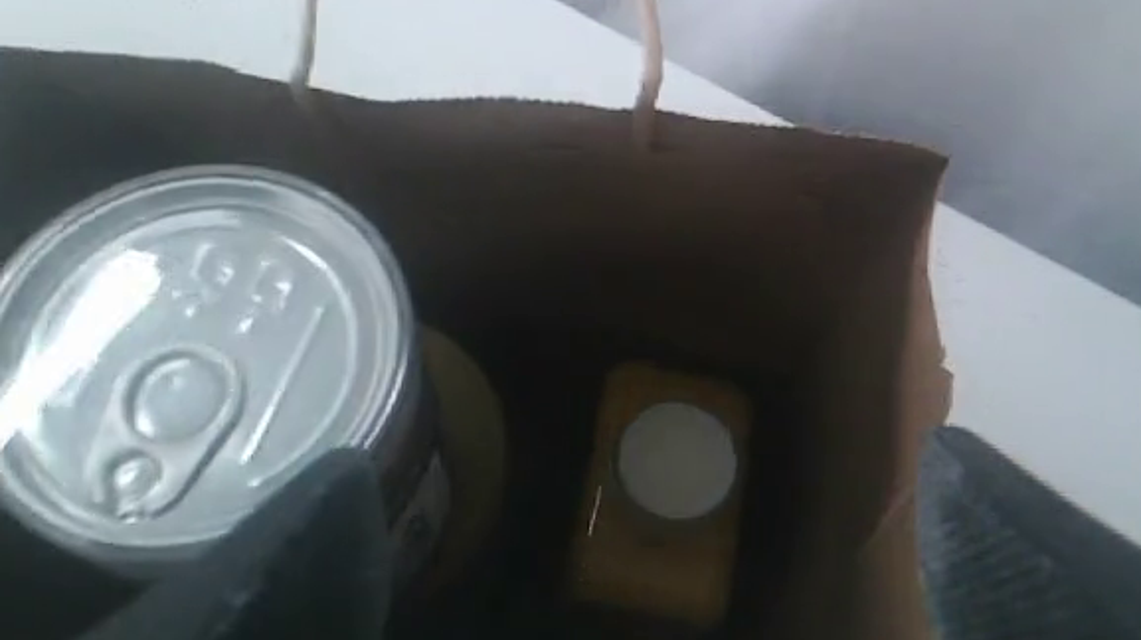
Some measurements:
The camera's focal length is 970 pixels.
**Give the true size of the yellow-grain bottle at (643, 563) along its longest axis.**
Around 74 mm.

**open gripper how much for the yellow-grain bottle at (643, 563)?**
Around 48 mm.

